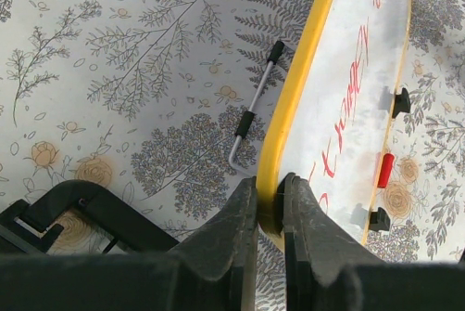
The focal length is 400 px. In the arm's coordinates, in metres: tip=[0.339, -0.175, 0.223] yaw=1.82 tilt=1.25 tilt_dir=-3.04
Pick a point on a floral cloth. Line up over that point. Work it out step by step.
Floral cloth: at (87, 24)
Spot straight below the gripper: (172, 238)
Gap right in the image ≈ -0.092 m
Gap up in the image ≈ 0.177 m
Image right, in the arm's axes = (cos(yaw), sin(yaw)) = (cos(1.82), sin(1.82)) = (-0.247, 0.969)
Image up, in the arm's axes = (-sin(yaw), cos(yaw)) = (-0.969, -0.247)
Move = gap right * image right + gap up * image up = -0.092 * (-0.247, 0.969) + 0.177 * (-0.969, -0.247) = (-0.149, -0.133) m
Target = tip + move = (0.339, -0.175) + (-0.149, -0.133) = (0.190, -0.308) m
Distance to move = sqrt((-0.149)^2 + (-0.133)^2) = 0.200 m
Lined up already (within 0.02 m)? 0.200 >= 0.02, so no
